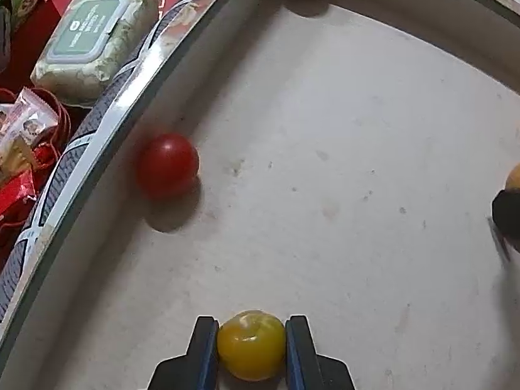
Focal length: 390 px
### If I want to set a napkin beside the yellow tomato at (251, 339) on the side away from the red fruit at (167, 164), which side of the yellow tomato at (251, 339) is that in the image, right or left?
right

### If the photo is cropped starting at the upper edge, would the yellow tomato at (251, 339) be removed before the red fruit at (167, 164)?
no

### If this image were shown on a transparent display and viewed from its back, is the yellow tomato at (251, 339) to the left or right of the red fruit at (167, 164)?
left

